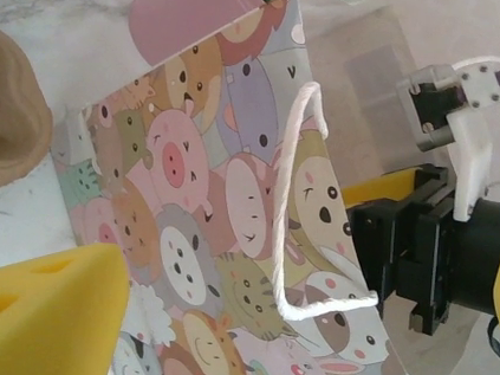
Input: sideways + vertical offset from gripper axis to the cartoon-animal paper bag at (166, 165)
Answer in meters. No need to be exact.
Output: 0.09 m to the left, then 0.08 m down.
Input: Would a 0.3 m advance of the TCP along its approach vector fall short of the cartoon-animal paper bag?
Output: Nope.
